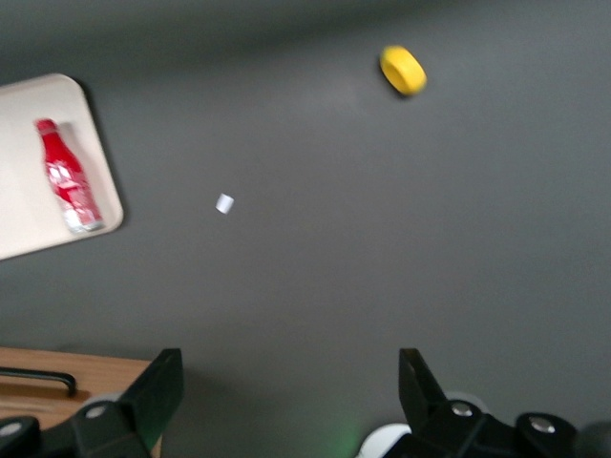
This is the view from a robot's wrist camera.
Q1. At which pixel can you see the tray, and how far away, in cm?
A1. (24, 205), 63 cm

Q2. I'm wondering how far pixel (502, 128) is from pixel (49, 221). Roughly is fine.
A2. About 82 cm, straight-line.

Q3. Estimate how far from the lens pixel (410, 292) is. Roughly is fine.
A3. Around 69 cm.

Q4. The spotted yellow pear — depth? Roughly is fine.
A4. This photo doesn't show any spotted yellow pear.

